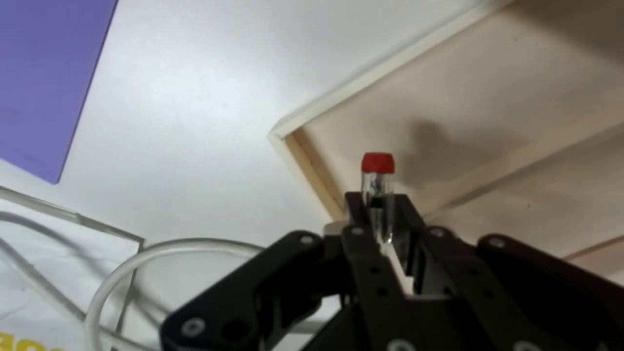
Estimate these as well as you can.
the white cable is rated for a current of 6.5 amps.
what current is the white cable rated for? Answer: 6.5 amps
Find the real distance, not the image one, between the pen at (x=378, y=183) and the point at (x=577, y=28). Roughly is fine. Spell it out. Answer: Six inches.
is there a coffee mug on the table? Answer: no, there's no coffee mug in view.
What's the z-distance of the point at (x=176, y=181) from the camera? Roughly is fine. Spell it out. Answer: Nine inches.
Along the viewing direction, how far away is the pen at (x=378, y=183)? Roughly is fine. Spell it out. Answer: Seven inches.
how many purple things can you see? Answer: there's just one purple thing.
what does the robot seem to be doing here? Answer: it seems to be picking up or placing a slim clear object with a red end, near a shallow wooden tray.
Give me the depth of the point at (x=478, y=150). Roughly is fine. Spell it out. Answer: Nine inches.
